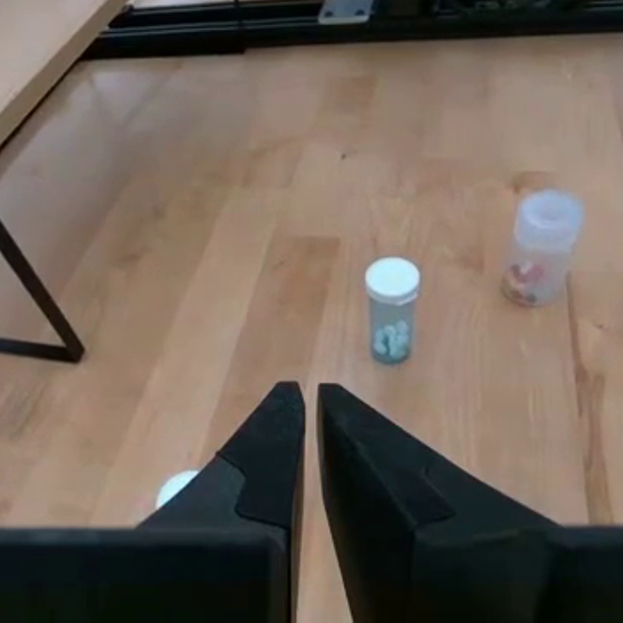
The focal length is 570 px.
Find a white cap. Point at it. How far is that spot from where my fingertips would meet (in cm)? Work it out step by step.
Where the fingertips would meet: at (304, 412), depth ≈ 11.0 cm
White cap: at (394, 272), depth ≈ 28.4 cm
Forward = object depth - fingertip depth = 28.4 - 11.0 = 17.4 cm
Right of the fingertips ≈ 6.1 cm
Down from the fingertips ≈ -3.9 cm
Distance = √(forward² + right² + down²) = √(17.4² + 6.1² + (-3.9)²) = 18.8 cm
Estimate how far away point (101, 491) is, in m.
0.30
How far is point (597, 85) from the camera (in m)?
0.46
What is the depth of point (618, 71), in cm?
46.4
